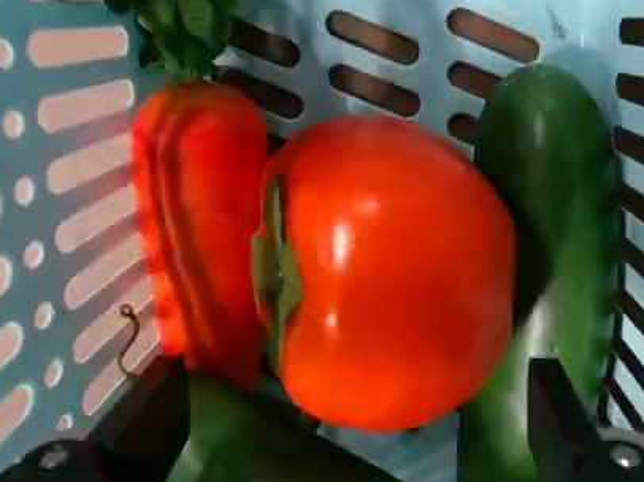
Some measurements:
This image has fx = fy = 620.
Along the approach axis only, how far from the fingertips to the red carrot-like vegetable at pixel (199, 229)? 34mm
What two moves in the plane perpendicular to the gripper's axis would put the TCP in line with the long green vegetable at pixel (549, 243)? Right by 54mm, up by 24mm
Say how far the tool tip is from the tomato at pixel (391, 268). 28mm
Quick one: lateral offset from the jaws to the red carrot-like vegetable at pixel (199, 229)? Left by 51mm
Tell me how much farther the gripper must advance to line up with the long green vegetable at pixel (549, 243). 29mm
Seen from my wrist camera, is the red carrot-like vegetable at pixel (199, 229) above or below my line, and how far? Up by 27mm
